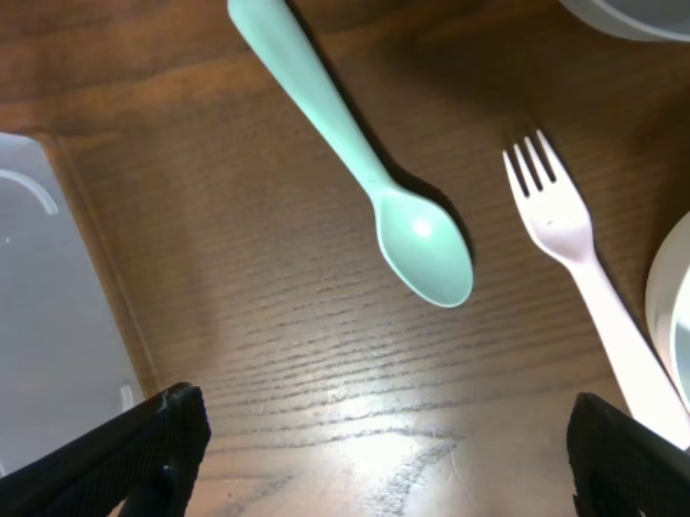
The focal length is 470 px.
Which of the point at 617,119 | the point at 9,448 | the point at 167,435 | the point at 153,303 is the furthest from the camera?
the point at 9,448

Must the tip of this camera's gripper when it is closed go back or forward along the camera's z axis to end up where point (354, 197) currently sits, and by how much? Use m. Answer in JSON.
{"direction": "forward", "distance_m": 0.111}

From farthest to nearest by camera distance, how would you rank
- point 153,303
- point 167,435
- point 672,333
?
1. point 153,303
2. point 672,333
3. point 167,435

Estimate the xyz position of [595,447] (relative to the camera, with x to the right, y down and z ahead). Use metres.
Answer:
(0.043, 0.032, 0.077)

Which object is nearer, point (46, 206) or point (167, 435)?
point (167, 435)

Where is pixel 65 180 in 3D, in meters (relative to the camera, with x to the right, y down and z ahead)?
(-0.129, -0.036, 0.225)

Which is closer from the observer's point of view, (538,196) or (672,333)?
(672,333)

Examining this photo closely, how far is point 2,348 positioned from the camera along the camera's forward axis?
0.815ft

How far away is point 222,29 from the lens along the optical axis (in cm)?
20.0

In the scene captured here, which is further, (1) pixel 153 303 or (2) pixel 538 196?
(1) pixel 153 303

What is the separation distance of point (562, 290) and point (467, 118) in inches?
3.39

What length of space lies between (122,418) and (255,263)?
140 millimetres

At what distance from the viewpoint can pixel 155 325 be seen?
0.767 ft

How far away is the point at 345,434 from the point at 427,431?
0.04 metres

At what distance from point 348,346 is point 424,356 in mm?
36

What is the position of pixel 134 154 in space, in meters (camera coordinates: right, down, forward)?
(-0.094, -0.047, 0.217)

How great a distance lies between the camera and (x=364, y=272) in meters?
0.21

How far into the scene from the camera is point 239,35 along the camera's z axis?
19.9 centimetres

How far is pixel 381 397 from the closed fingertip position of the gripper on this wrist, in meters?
0.13

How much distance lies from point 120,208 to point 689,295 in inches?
10.17

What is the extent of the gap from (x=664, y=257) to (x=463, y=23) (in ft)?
0.41

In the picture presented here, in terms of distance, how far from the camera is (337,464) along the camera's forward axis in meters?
0.23

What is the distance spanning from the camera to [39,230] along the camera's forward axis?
23.2 centimetres

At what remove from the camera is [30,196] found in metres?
0.23

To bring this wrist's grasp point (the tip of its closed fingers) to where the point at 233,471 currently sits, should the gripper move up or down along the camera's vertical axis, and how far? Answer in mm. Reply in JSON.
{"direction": "down", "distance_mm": 75}

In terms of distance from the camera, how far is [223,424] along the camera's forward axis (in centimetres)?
23.9

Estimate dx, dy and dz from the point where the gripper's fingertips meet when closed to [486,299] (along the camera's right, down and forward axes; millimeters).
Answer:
(57, -16, 111)
